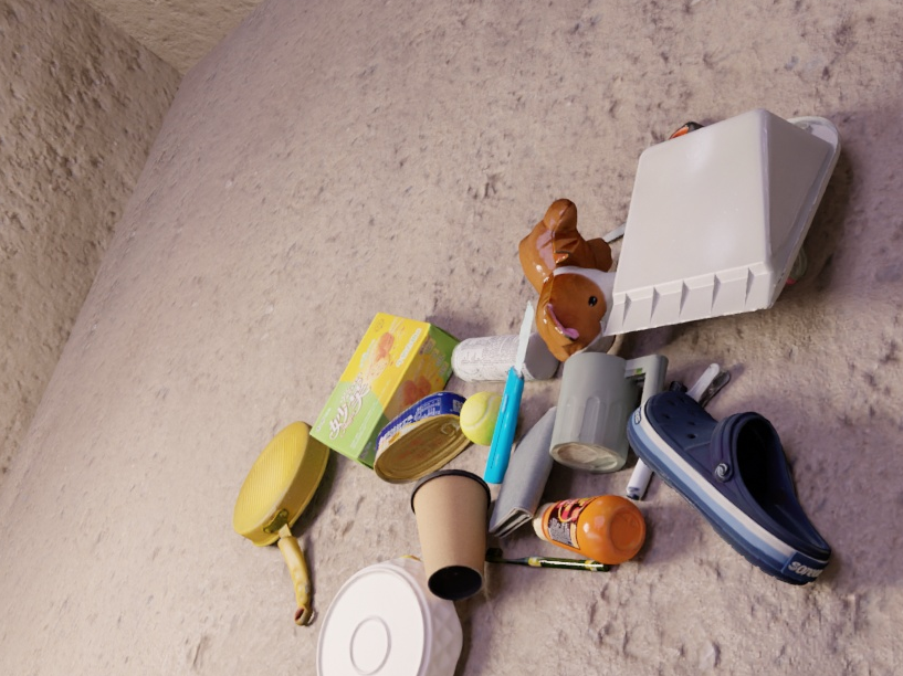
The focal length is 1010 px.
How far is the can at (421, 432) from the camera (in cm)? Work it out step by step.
Opposite edges: (372, 469), (465, 400)
Actual size ≈ 14.5 cm
Size in the image = sqrt((465 - 372)^2 + (469 - 400)^2) = 116 px
Distance = focal length * actual size / size in the image = 1010 * 14.5 / 116 = 126.2 cm
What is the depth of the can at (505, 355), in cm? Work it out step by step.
Opposite edges: (451, 365), (558, 363)
Actual size ≈ 13.2 cm
Size in the image = sqrt((558 - 451)^2 + (365 - 363)^2) = 107 px
Distance = focal length * actual size / size in the image = 1010 * 13.2 / 107 = 124.6 cm
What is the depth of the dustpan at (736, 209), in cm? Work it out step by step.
Opposite edges: (605, 331), (832, 125)
Actual size ≈ 31.4 cm
Size in the image = sqrt((832 - 605)^2 + (331 - 125)^2) = 307 px
Distance = focal length * actual size / size in the image = 1010 * 31.4 / 307 = 103.3 cm
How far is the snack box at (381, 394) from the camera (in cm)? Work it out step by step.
Opposite edges: (426, 322), (349, 458)
Actual size ≈ 21.6 cm
Size in the image = sqrt((426 - 349)^2 + (458 - 322)^2) = 156 px
Distance = focal length * actual size / size in the image = 1010 * 21.6 / 156 = 139.8 cm
